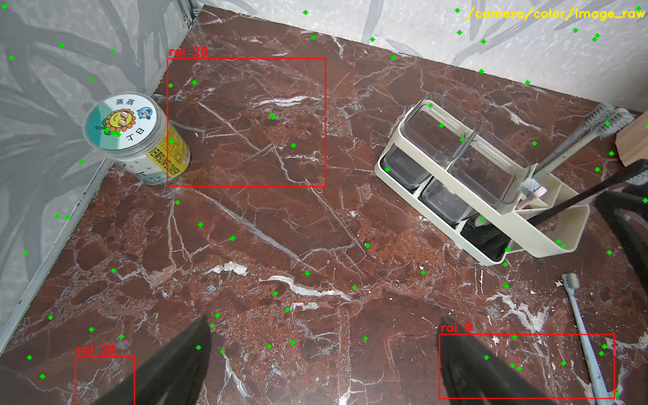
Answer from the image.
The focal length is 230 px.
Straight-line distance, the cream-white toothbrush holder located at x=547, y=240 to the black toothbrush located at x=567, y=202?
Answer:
5.0 centimetres
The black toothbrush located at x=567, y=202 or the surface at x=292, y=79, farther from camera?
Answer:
the surface at x=292, y=79
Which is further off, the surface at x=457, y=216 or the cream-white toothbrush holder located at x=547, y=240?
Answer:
the surface at x=457, y=216
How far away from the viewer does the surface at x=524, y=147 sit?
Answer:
43.3 centimetres
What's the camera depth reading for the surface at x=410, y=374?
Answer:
28.6 centimetres
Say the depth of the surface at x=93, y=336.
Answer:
26.6 centimetres
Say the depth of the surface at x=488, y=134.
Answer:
43.4 centimetres
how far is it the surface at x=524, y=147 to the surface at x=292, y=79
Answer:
45.7 centimetres
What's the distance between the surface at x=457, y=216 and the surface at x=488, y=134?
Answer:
20.6 centimetres
